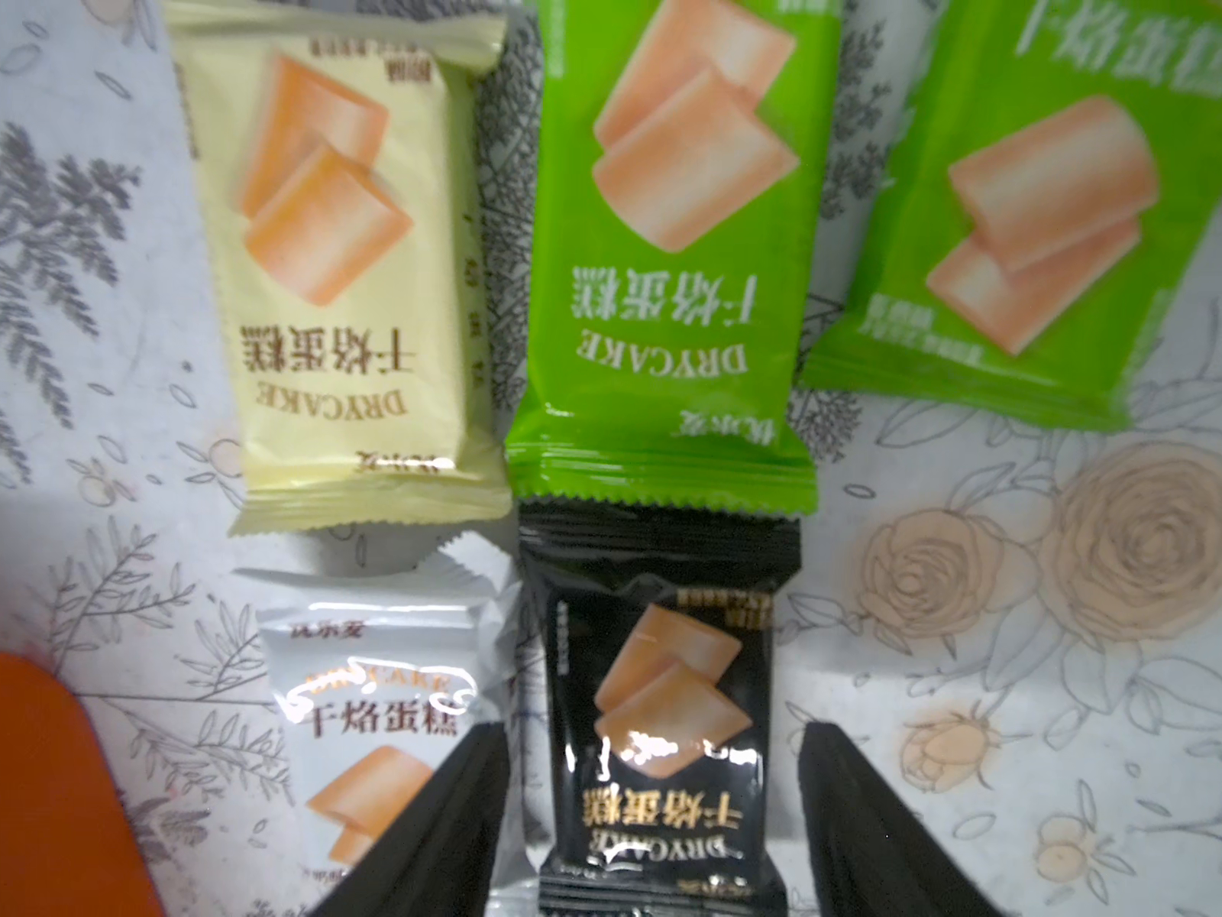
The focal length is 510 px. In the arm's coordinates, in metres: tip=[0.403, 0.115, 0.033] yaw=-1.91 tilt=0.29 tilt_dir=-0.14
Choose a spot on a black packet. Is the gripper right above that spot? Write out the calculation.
Black packet: pixel (657, 659)
Where the gripper would land: (657, 739)
Gap right in the image ≈ 0.000 m
Gap up in the image ≈ 0.015 m
Image right, in the arm's axes = (cos(yaw), sin(yaw)) = (cos(-1.91), sin(-1.91)) = (-0.333, -0.943)
Image up, in the arm's axes = (-sin(yaw), cos(yaw)) = (0.943, -0.333)
Move = gap right × image right + gap up × image up = 0.000 × (-0.333, -0.943) + 0.015 × (0.943, -0.333) = (0.014, -0.005) m
Goal = tip + move = (0.403, 0.115) + (0.014, -0.005) = (0.417, 0.110) m
Distance to move = √(0.014² + (-0.005)²) = 0.015 m
Lined up (within 0.02 m)? 0.015 < 0.02, so yes
